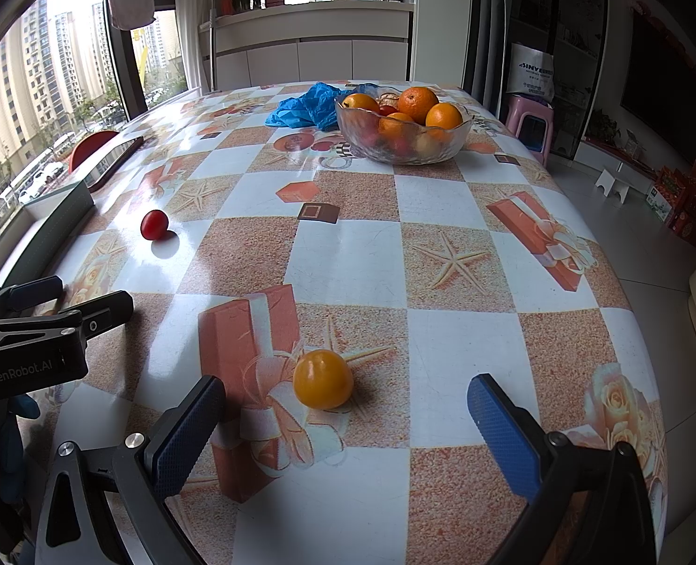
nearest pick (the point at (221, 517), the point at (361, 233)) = the point at (221, 517)
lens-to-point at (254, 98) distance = 43.4 cm
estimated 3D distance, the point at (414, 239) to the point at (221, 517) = 17.3 cm
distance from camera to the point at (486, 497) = 7.9 cm
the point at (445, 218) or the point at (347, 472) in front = the point at (347, 472)
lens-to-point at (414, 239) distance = 17.0 cm
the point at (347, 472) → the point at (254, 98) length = 56.5 cm
